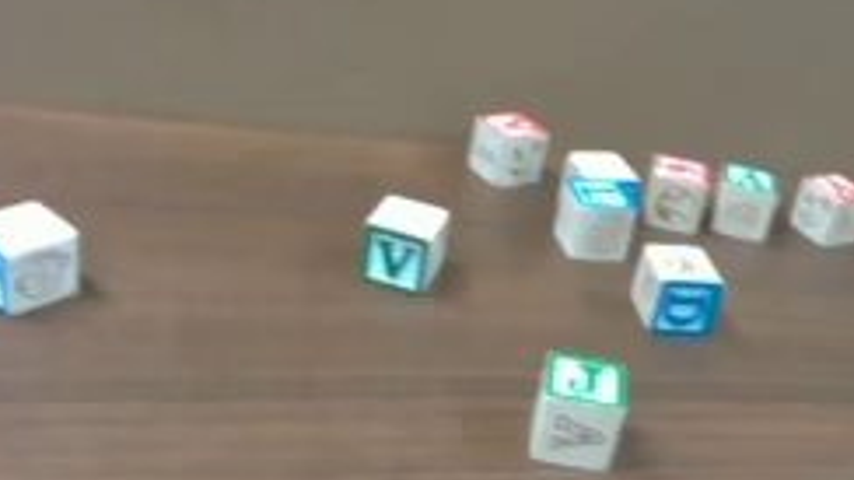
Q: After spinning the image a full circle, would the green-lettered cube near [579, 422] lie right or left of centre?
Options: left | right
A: right
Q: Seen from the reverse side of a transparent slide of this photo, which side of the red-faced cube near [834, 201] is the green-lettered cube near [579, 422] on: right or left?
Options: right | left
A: right
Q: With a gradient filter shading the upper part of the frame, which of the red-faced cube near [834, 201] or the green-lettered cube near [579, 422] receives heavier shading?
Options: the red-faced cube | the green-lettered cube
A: the red-faced cube
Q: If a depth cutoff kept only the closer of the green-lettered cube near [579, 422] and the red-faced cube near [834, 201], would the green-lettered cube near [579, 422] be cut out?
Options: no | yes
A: no
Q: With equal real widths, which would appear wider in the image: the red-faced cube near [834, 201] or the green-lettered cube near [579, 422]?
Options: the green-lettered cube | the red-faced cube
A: the green-lettered cube
